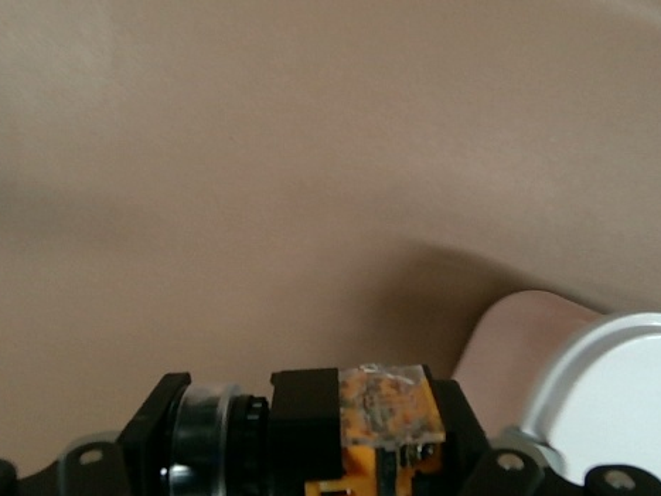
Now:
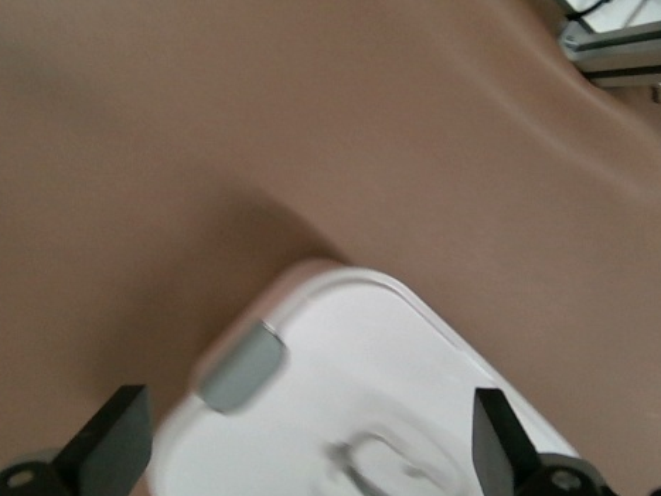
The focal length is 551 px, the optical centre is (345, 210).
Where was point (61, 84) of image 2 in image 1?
[154, 208]
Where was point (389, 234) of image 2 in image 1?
[579, 232]
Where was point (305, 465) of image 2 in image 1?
out of view
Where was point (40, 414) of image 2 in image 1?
out of view
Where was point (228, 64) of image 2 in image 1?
[328, 110]
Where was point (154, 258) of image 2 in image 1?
[325, 360]
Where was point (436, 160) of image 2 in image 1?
[606, 124]
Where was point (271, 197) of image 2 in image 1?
[429, 243]
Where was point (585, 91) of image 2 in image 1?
out of view
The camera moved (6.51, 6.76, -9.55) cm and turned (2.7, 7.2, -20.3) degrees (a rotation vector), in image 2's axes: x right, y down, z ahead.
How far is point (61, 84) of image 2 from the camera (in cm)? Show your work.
Same point in image 1: (154, 208)
Lens distortion: small
With the camera's turn undone = (154, 208) rotated by (-2.7, -7.2, 20.3) degrees = (83, 152)
Parallax in y = 152 - 84 = 68 px
Pixels from centre = 152 - 210 = -58 px
Depth = (focal length × move down - pixels from centre × move ahead) / parallax = (551 × 6.76 - (-58) × (-9.55)) / 68 = (3724.76 - 553.9) / 68 = 3170.86 / 68 = 46.6 cm
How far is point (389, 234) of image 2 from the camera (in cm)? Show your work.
Same point in image 1: (579, 232)
Lens distortion: small
With the camera's turn undone = (579, 232) rotated by (-2.7, -7.2, 20.3) degrees = (478, 321)
Parallax in x = 478 - 389 = 89 px
Pixels from centre = 478 - 345 = 133 px
Depth = (focal length × move right - pixels from centre × move ahead) / parallax = (551 × 6.51 - 133 × (-9.55)) / 89 = (3587.01 - (-1270.15)) / 89 = 4857.16 / 89 = 54.6 cm
